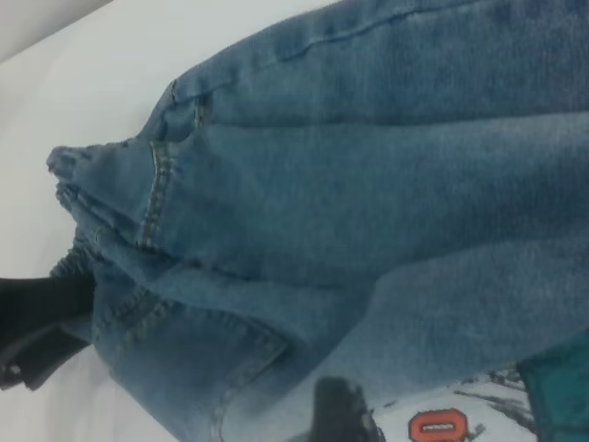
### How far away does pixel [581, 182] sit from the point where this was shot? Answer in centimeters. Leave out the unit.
22.8

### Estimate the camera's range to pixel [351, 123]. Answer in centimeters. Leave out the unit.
30.8

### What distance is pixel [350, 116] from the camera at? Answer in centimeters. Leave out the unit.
31.4

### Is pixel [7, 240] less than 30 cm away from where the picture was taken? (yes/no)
No.

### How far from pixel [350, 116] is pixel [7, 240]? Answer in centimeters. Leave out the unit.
52.1

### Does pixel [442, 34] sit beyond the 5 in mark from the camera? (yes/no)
Yes.

